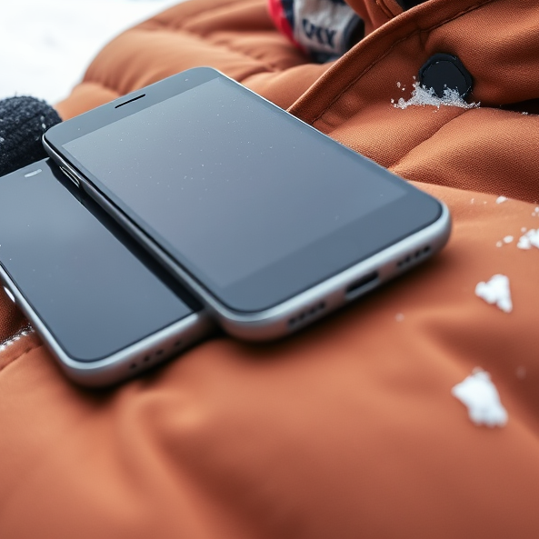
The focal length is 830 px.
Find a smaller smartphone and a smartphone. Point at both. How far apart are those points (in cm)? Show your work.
Smaller smartphone: at (80, 275), depth ≈ 28.4 cm
Smartphone: at (246, 201), depth ≈ 27.9 cm
Difference in the image plane ≈ 6.3 cm
Depth difference = 28.4 - 27.9 = 0.5 cm
Total distance = √(difference in the image plane² + depth difference²) = √(6.3² + 0.5²) = 6.3 cm
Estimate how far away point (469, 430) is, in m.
0.224
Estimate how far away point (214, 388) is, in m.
0.243
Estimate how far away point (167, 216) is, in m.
0.282
